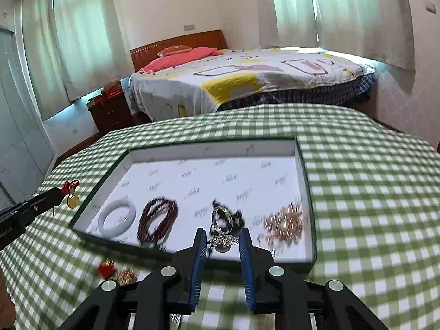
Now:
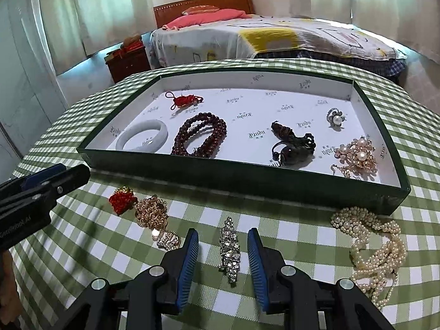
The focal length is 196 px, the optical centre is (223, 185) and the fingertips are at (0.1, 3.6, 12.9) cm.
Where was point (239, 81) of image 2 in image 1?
[193, 152]
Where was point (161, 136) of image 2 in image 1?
[130, 214]
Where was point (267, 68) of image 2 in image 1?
[216, 139]
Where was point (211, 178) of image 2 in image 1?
[163, 259]
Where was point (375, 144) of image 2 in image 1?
[303, 208]
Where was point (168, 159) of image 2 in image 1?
[132, 245]
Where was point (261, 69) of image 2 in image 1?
[211, 140]
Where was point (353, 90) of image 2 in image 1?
[295, 147]
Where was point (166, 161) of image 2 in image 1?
[133, 245]
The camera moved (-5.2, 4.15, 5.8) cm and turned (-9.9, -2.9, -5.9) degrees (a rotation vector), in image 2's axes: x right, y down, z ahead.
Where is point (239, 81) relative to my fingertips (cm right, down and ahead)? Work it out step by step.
Same point in image 1: (193, 152)
Lens distortion: too large to triangulate
Depth by eye: about 27.4 cm
Right of the camera: about 2.6 cm
Down from the camera: about -16.3 cm
Offset = (right, down, depth) - fingertips = (2.6, -16.3, 27.4) - (0.1, 3.6, 12.9) = (2.5, -19.9, 14.5) cm
Is that point where the fingertips would close? no
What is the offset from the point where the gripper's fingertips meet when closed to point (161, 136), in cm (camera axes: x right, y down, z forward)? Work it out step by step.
Same point in image 1: (130, 214)
Lens distortion: too large to triangulate
Depth by eye: about 21.0 cm
Right of the camera: about -7.1 cm
Down from the camera: about -5.6 cm
Offset = (right, down, depth) - fingertips = (-7.1, -5.6, 21.0) - (0.1, 3.6, 12.9) = (-7.2, -9.2, 8.1) cm
Is that point where the fingertips would close? no
